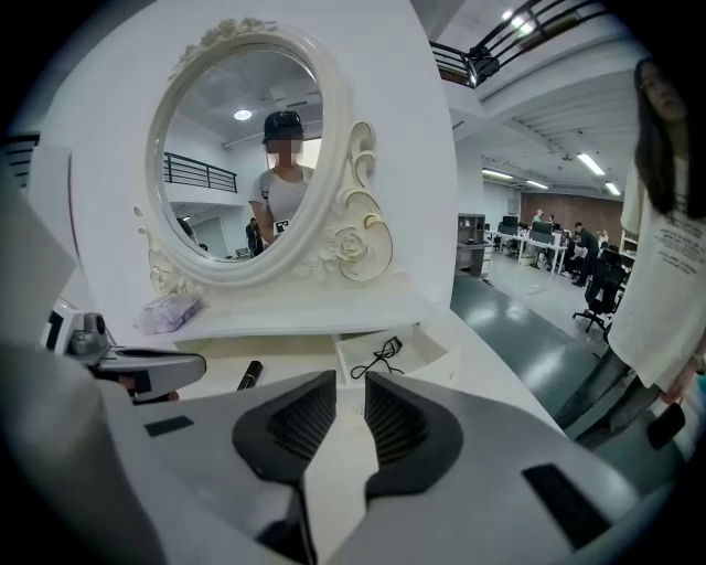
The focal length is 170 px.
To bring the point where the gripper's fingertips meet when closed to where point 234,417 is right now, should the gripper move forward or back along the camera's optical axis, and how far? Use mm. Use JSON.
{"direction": "back", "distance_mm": 63}

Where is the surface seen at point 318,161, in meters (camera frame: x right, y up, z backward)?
(-0.061, 0.225, -0.248)

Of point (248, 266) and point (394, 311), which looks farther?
point (248, 266)

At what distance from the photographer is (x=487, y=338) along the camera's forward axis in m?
1.304

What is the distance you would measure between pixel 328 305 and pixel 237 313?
0.202 meters

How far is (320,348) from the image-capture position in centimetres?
32.6

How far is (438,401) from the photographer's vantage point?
63mm

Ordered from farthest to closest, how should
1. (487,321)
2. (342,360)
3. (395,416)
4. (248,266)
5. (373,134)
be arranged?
1. (487,321)
2. (248,266)
3. (373,134)
4. (342,360)
5. (395,416)

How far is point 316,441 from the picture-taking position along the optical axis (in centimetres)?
7.3

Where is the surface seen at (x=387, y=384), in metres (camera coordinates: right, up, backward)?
(0.020, -0.054, -0.087)

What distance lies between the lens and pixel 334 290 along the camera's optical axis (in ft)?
1.146

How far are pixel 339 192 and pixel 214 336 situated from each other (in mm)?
346

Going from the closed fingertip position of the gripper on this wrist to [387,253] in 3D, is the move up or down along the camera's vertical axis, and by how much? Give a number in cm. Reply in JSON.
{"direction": "up", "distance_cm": 12.4}

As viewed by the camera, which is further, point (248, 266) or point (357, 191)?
point (248, 266)

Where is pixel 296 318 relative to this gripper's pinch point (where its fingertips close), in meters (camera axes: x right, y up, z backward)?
(-0.089, 0.004, -0.166)

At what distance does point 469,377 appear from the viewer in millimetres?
213

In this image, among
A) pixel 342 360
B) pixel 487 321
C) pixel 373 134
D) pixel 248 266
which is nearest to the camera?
pixel 342 360

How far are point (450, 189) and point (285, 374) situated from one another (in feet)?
1.704

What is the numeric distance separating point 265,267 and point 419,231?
33.1 centimetres

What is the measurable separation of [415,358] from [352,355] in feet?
0.352

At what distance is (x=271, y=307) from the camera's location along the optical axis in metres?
0.334

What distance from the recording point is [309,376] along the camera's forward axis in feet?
0.315

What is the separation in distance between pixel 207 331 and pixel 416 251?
1.487 feet

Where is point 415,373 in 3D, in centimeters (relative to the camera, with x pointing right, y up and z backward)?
(7.0, -9.4, -16.8)

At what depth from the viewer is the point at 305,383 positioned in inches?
3.38

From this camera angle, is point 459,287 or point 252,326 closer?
point 252,326

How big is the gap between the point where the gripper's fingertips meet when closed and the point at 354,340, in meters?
0.155
